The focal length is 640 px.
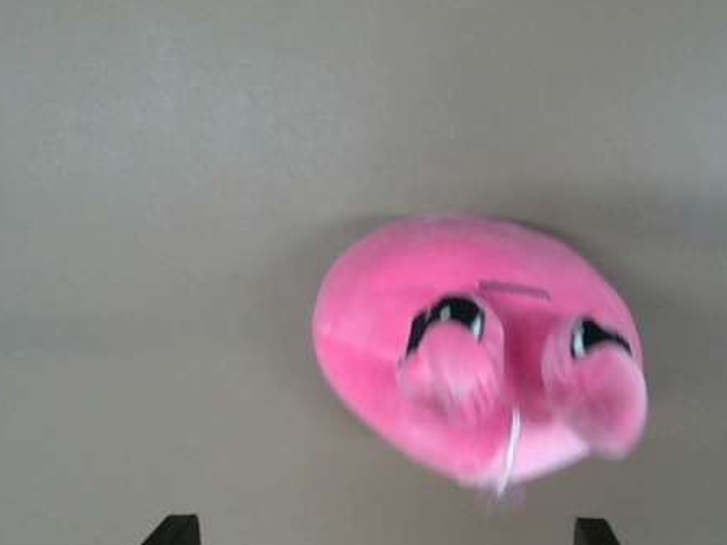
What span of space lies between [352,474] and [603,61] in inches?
12.78

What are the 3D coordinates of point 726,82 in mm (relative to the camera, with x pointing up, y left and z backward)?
(120, -229, -385)

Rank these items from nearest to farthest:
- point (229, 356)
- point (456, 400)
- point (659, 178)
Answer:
point (456, 400)
point (659, 178)
point (229, 356)

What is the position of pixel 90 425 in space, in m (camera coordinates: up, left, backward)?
(-0.109, 0.192, -0.462)

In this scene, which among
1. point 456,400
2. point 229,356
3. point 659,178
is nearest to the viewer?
point 456,400

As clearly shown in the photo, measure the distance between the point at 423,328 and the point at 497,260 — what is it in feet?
0.180

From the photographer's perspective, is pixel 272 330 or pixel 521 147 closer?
pixel 521 147

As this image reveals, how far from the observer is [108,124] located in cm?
42.6

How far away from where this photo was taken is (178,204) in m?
0.430

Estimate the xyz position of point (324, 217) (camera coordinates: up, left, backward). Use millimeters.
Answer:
(35, 25, -422)

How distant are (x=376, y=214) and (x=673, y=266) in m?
0.201

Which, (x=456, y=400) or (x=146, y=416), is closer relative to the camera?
(x=456, y=400)

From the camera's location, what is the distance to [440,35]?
398 millimetres

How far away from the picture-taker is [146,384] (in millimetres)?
453

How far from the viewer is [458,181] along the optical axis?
410mm

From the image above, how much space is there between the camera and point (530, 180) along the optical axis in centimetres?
40.6

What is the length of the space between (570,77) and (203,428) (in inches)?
13.47

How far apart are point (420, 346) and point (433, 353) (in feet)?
0.040

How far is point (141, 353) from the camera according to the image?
1.475 ft

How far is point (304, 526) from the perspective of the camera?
0.460m

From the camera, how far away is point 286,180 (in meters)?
0.421

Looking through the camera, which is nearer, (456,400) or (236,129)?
(456,400)

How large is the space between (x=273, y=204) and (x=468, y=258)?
6.71 inches
